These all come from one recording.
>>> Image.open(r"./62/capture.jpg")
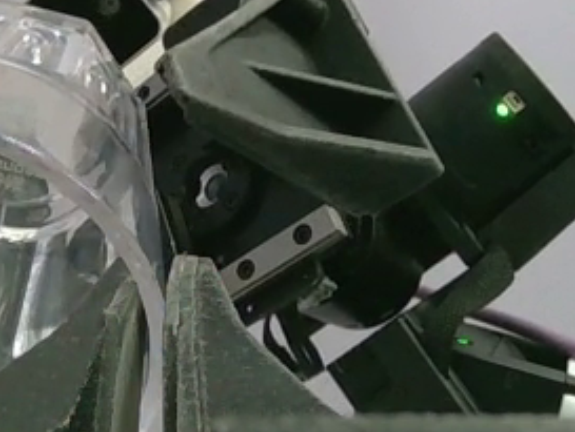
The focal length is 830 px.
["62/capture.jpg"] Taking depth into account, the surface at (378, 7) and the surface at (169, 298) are 0.509 m apart.
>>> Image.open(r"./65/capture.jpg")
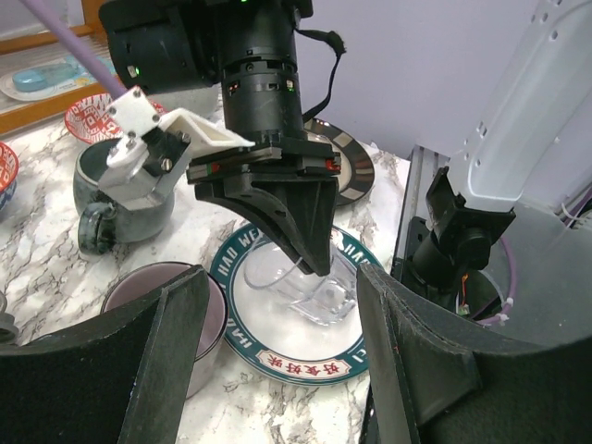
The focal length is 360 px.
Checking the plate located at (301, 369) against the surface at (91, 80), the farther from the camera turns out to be the surface at (91, 80).
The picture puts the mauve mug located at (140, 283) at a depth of 0.283 m.
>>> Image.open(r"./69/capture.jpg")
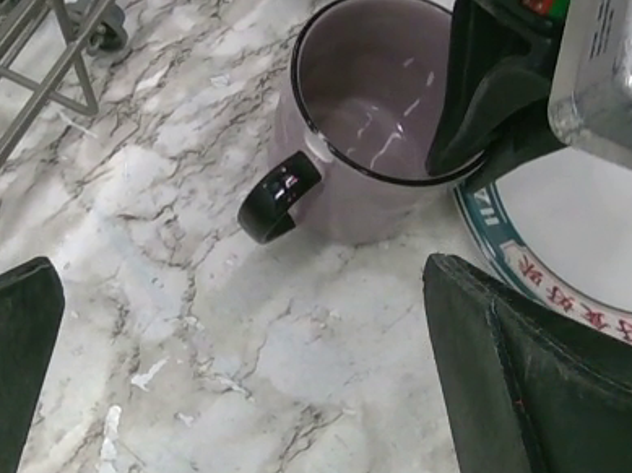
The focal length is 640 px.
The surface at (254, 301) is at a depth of 0.305 m.
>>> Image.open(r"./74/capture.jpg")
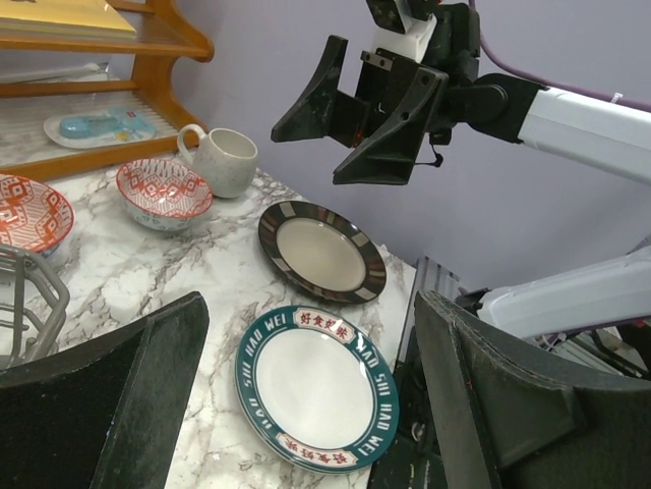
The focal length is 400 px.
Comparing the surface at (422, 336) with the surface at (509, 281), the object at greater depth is the surface at (509, 281).
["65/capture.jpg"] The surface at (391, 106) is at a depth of 0.646 m.
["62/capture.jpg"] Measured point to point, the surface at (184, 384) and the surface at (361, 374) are 0.206 m apart.
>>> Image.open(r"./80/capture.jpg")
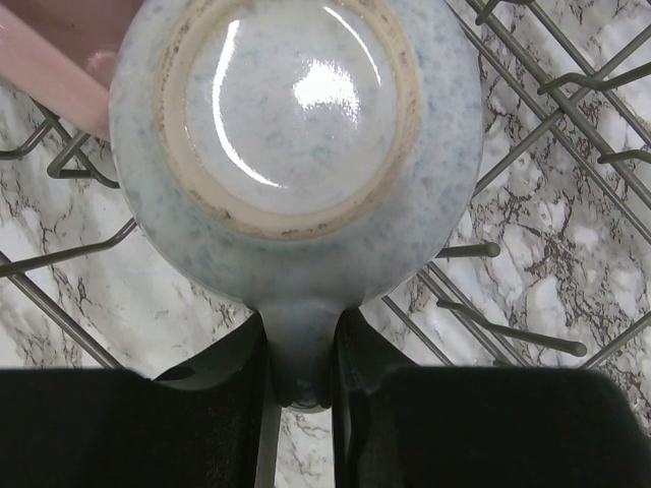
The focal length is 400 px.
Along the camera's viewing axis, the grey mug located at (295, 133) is 0.094 m out.
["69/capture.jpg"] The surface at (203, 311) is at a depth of 0.300 m.
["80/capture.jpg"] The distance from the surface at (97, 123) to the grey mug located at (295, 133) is 0.061 m.
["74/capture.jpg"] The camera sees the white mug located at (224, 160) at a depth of 0.587 m.
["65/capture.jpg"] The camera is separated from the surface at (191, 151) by 0.199 m.
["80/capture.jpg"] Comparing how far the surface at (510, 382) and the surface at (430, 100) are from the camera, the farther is the surface at (430, 100).
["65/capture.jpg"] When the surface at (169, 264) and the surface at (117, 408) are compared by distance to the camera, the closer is the surface at (117, 408).
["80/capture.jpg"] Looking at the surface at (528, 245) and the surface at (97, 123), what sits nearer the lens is the surface at (97, 123).
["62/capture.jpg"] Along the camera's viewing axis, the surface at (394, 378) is 0.283 m out.
